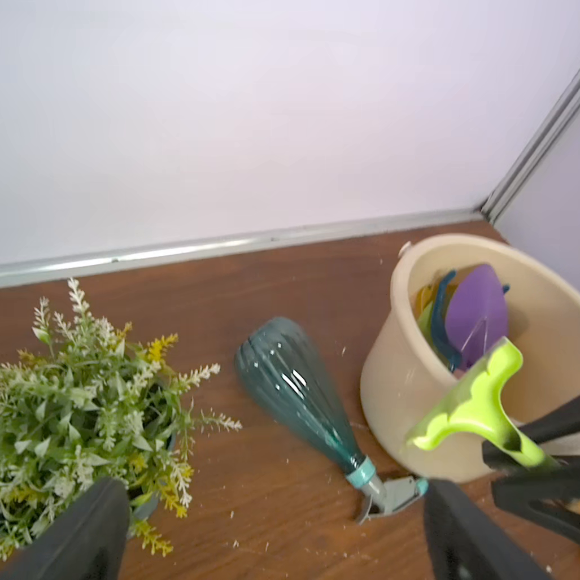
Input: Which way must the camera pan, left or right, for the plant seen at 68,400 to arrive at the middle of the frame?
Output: Left
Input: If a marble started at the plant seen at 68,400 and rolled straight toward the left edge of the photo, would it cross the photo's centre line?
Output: No
